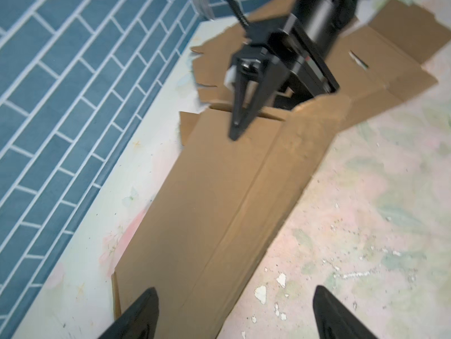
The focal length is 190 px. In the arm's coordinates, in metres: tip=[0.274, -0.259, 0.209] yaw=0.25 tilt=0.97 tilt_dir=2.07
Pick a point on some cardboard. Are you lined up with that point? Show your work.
Cardboard: at (204, 205)
Going straight down, the gripper lands at: (281, 289)
Offset right in the image ≈ -0.057 m
Offset up in the image ≈ 0.076 m
Image right, in the arm's axes = (cos(yaw), sin(yaw)) = (cos(0.25), sin(0.25)) = (0.969, 0.247)
Image up, in the arm's axes = (-sin(yaw), cos(yaw)) = (-0.247, 0.969)
Move = offset right * image right + offset up * image up = -0.057 * (0.969, 0.247) + 0.076 * (-0.247, 0.969) = (-0.074, 0.060) m
Target = tip + move = (0.274, -0.259) + (-0.074, 0.060) = (0.200, -0.199) m
Distance to move = sqrt((-0.074)^2 + 0.060^2) = 0.095 m
Lined up (within 0.02 m)? 0.095 >= 0.02, so no
